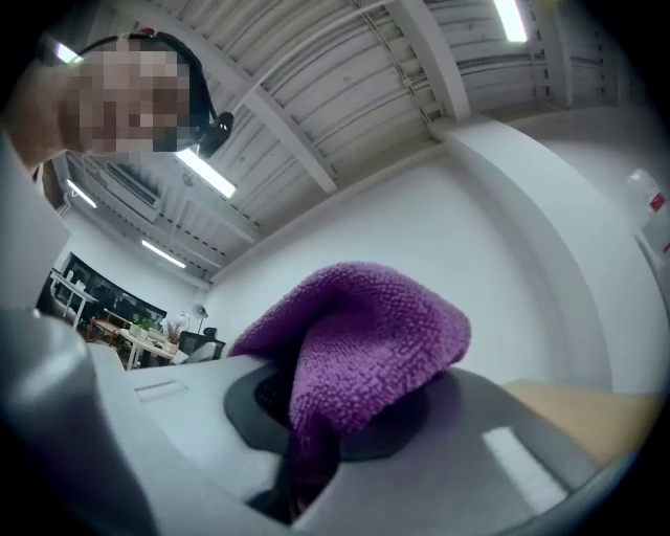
Input: Measured from the camera, is the cloth seen at 362,352 farther than the surface at 232,311? (yes/no)
Output: No
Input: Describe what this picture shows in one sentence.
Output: A fisheye view of a white-walled room with a purple cloth in the foreground, a person with a blurred face at the upper left, and desks in the background.
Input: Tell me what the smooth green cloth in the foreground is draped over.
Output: The cloth is purple and nubbly rather than smooth and green, and it is over a dark part of the grey device.
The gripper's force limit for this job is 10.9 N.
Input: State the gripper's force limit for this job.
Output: 10.9 N
Input: what depth is the surface at 249,305 at
Round it. Write numbers in words.
Output: Two hundred two centimetres
Input: How far apart, point to point, are the cloth seen at 362,352 and the surface at 208,303? Round it. Write numbers in words.
Output: Four hundred sixty-four centimetres
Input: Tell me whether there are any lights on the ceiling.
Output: Yes, several long bright lights are on the ceiling.
